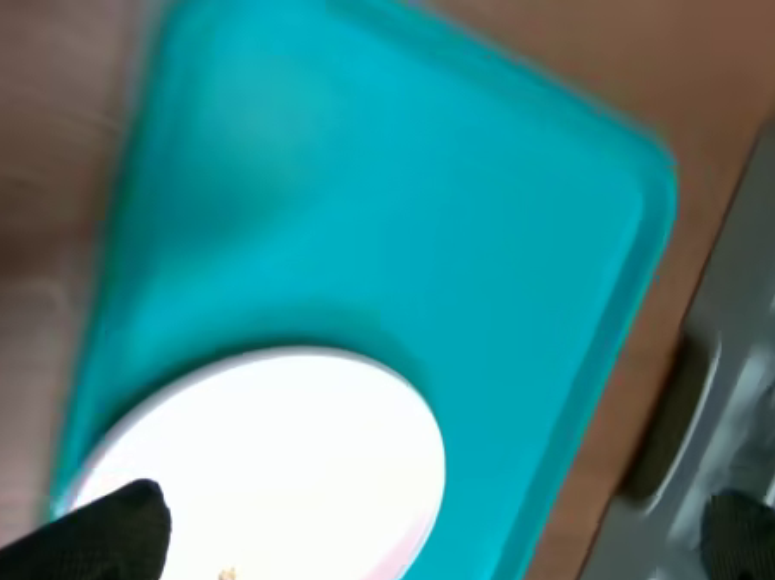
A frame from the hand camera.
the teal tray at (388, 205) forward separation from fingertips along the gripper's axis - 20cm
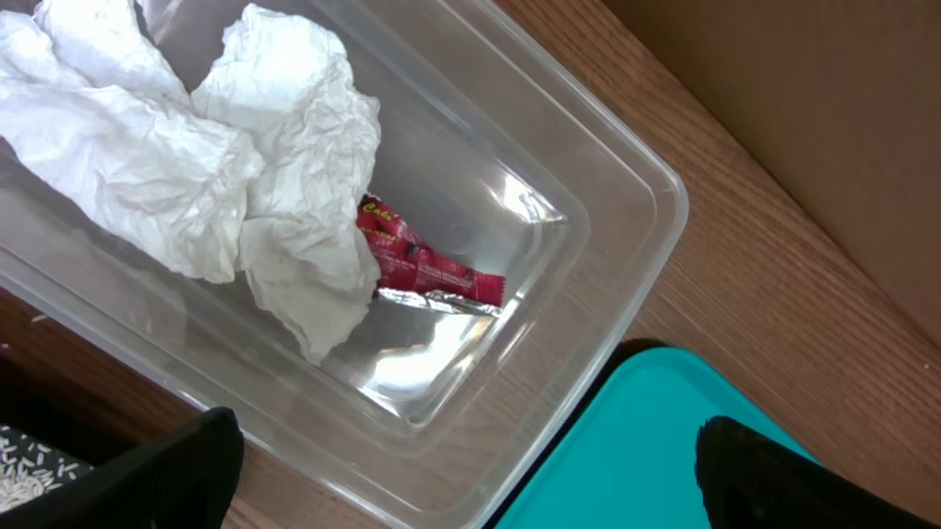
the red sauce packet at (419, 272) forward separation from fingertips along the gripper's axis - 16cm
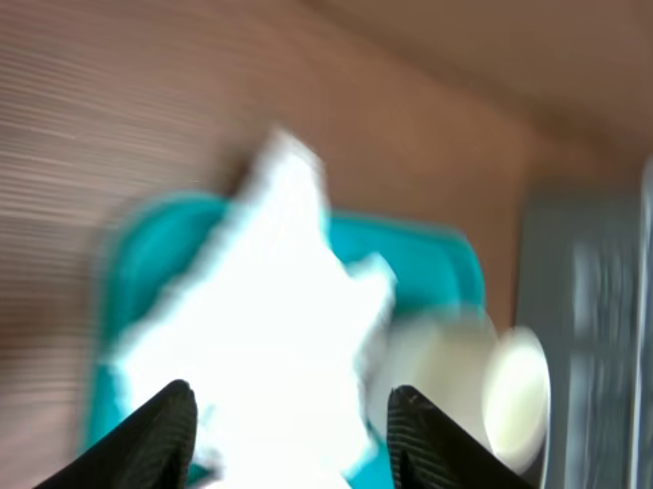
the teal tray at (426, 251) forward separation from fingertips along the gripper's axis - 25cm
